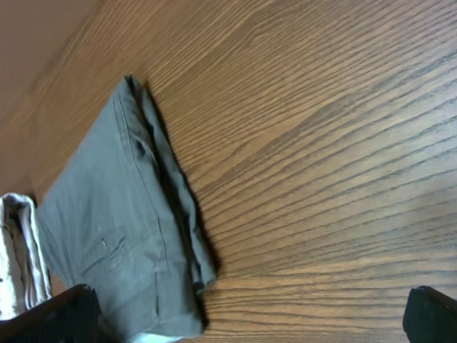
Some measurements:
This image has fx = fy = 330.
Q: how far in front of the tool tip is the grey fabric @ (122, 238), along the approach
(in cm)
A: 26.1cm
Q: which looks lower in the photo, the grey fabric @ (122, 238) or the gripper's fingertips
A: the gripper's fingertips
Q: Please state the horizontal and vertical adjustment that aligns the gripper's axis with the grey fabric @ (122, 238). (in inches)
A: 6.2in to the left, then 6.2in down
